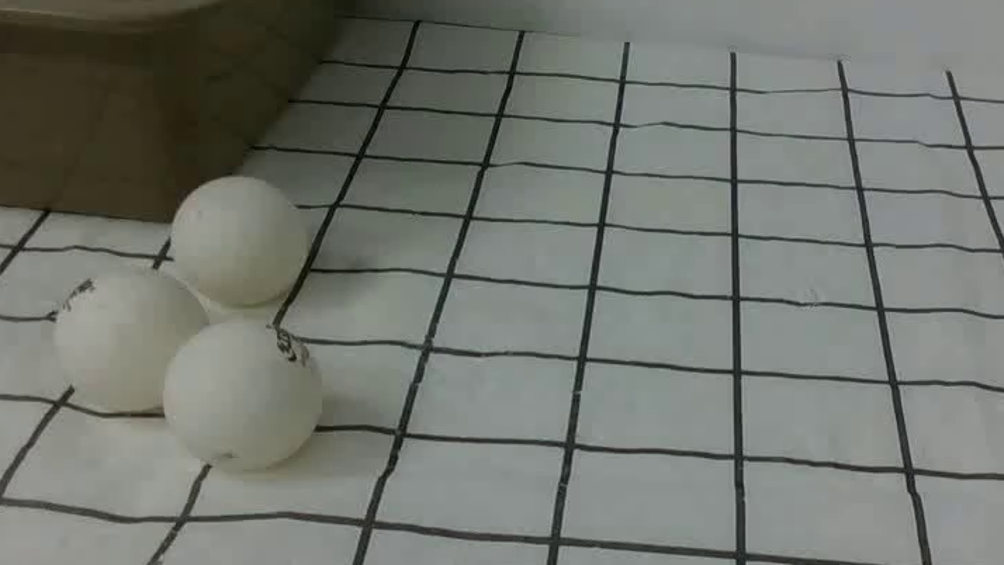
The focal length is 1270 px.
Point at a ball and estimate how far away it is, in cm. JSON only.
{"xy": [243, 377], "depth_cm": 32.4}
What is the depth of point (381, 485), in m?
0.344
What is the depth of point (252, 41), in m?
0.441
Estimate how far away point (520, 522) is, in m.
0.335
